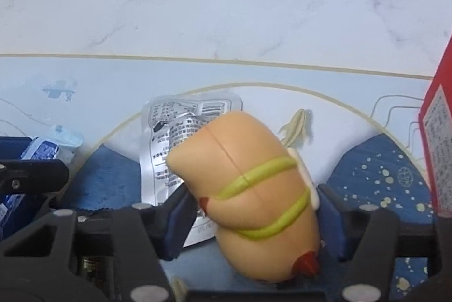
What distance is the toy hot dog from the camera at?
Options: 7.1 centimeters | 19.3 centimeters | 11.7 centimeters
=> 11.7 centimeters
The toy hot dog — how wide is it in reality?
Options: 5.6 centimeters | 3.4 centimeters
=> 3.4 centimeters
